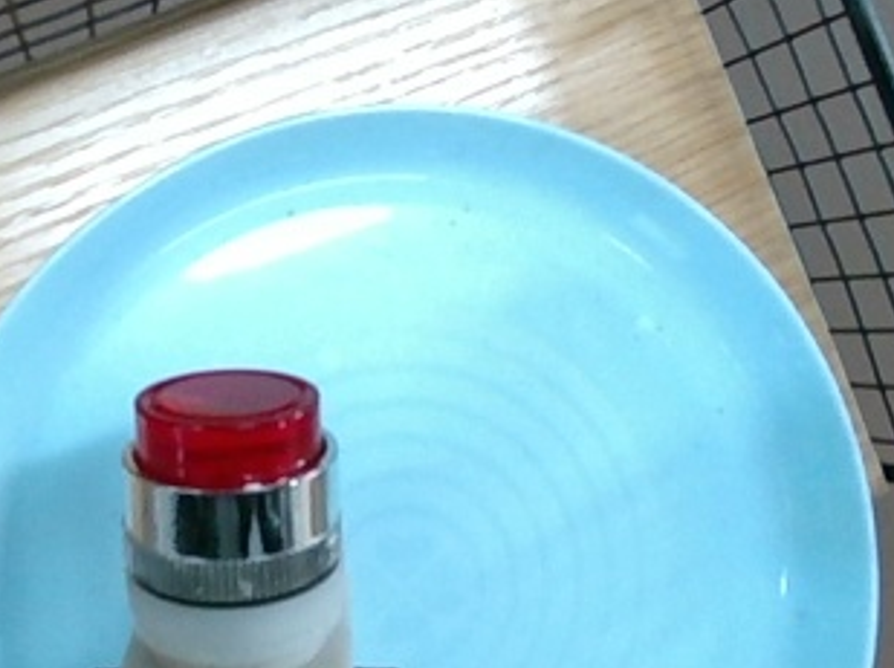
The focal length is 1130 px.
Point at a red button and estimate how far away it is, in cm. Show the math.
Pixel: (227, 429)
Edges: (137, 430), (319, 430)
Apparent size = 319 - 137 = 182 px
Physical size ≈ 2.2 cm
Distance from the camera = focal length · physical size / apparent size = 1130 · 2.2 / 182 = 13.7 cm
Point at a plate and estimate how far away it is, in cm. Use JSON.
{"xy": [606, 475], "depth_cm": 24.9}
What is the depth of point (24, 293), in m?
0.227
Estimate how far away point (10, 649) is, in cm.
22.6
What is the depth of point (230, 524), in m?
0.133
